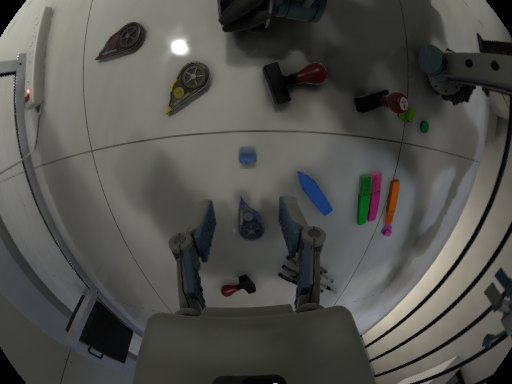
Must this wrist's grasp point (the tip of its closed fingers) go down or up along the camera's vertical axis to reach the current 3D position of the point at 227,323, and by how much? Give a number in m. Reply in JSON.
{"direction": "down", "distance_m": 0.019}

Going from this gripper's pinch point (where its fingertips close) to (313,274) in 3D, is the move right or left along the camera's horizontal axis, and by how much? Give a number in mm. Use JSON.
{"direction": "right", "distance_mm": 34}

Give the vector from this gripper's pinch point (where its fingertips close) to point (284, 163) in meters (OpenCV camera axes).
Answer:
(0.051, -0.065, 0.141)

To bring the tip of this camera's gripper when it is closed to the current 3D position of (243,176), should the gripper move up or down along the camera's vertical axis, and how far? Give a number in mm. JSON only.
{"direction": "up", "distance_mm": 45}

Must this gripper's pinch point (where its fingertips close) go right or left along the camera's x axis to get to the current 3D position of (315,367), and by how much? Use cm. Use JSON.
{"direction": "right", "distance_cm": 2.3}

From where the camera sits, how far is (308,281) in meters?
0.072

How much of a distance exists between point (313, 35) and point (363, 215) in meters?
0.334

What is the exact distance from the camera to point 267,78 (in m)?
0.197

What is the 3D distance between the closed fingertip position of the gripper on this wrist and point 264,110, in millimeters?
172

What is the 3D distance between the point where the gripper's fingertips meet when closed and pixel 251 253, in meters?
0.252

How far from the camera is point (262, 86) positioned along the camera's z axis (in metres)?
0.221

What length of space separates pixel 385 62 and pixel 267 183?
0.306 meters

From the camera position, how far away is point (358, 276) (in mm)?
452

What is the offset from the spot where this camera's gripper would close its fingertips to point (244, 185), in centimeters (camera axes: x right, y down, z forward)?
(-1.2, -3.2, 15.5)

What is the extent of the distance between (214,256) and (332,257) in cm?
27.6

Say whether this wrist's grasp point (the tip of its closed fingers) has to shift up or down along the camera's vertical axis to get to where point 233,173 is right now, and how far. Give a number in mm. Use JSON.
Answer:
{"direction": "up", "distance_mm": 50}

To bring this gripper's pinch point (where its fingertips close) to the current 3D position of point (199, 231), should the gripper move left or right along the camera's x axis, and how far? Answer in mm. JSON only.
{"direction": "left", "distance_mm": 28}

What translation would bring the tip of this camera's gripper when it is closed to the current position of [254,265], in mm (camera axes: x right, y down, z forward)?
(4, 144, 247)

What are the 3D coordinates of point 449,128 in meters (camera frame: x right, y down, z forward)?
(0.489, -0.161, 0.243)

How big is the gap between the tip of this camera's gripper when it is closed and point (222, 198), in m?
0.171
